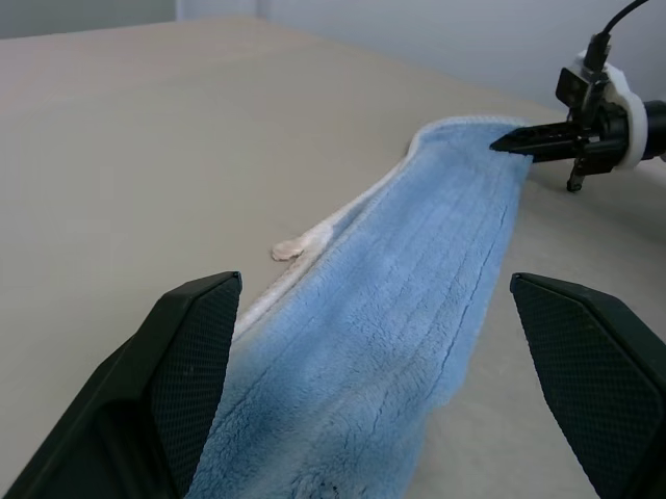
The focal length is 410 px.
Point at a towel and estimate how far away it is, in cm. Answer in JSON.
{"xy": [336, 378], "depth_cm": 16.9}
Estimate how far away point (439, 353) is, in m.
0.19
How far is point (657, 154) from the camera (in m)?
0.32
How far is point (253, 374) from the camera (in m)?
0.16
